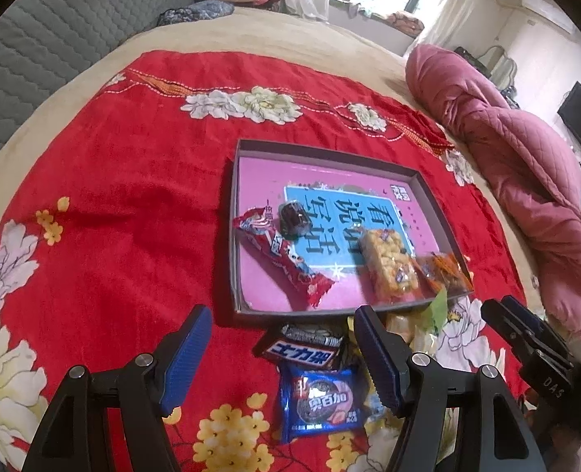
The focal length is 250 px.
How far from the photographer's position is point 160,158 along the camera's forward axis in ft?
0.90

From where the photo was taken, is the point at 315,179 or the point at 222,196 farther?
the point at 315,179

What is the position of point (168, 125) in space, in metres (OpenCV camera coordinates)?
(-0.177, -0.163, 0.316)

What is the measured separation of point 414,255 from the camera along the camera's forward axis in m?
0.31

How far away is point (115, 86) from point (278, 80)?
0.34m

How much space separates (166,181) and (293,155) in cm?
17.3

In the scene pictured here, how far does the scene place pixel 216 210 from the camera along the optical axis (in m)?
0.26

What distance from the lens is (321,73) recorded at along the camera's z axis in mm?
570

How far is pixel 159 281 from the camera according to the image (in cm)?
20.3

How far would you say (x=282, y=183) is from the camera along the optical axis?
0.32m

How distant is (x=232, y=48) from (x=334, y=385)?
779 millimetres

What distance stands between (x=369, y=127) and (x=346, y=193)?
21.7 cm

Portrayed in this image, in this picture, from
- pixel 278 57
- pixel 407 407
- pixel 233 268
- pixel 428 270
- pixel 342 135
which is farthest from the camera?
pixel 278 57

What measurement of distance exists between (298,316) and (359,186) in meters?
0.23

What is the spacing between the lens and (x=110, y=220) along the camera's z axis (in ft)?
0.71

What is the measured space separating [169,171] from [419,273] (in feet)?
1.05

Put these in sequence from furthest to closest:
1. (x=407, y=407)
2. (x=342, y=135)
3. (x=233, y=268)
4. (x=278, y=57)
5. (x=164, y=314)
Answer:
(x=278, y=57), (x=342, y=135), (x=233, y=268), (x=164, y=314), (x=407, y=407)

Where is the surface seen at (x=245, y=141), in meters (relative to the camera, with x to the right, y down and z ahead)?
(-0.057, -0.123, 0.308)

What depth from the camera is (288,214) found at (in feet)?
0.86

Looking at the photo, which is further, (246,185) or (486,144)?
(486,144)

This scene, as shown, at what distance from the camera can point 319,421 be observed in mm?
158

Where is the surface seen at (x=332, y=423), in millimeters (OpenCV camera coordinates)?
(34, 149, 159)

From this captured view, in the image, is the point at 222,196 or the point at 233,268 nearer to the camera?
the point at 233,268
